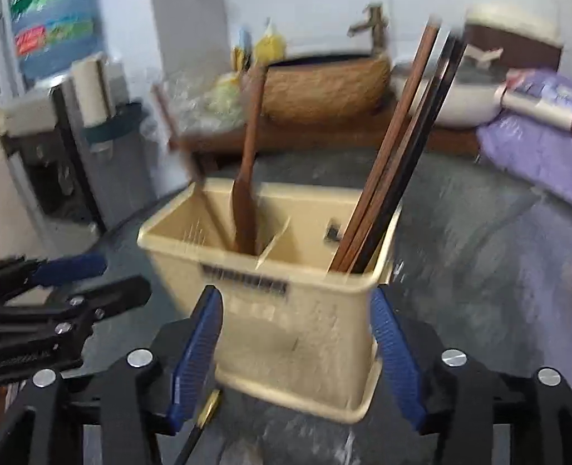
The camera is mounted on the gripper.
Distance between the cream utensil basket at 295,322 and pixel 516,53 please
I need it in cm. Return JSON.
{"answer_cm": 89.7}

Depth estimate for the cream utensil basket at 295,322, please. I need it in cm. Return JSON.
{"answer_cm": 17.2}

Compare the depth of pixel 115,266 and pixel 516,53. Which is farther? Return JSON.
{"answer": "pixel 516,53"}

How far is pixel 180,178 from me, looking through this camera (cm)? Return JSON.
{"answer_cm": 103.6}

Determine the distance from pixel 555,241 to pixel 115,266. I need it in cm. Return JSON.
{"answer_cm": 59.2}

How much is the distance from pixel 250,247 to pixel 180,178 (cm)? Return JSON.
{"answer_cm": 88.6}

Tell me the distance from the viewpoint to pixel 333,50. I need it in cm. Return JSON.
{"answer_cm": 102.8}

